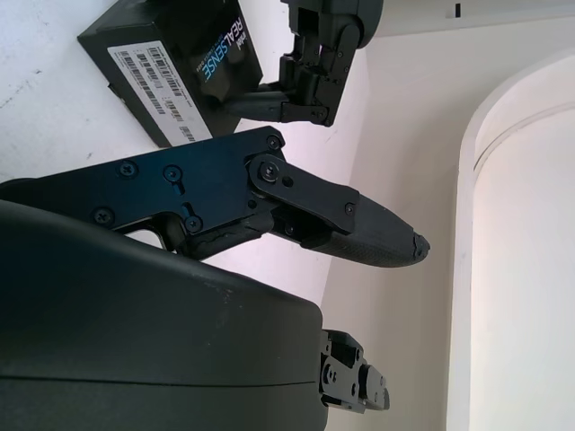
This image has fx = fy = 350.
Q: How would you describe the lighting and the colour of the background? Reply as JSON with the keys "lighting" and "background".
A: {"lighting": "bright", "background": "mostly white"}
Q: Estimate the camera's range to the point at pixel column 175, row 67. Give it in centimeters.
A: 19.8
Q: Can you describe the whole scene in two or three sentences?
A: Black mechanical gripper parts with jointed fingers and screws reach across the view from the left. Behind them, a black Intel RealSense box with a white barcode label lies on a pale surface. The right side shows a plain, whitish area with a curved raised edge.
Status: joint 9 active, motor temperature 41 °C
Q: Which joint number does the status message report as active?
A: Joint 9.
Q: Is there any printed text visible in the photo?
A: Yes, there is printed lettering on a dark package near the top.
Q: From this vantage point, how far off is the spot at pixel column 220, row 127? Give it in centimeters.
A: 25.2
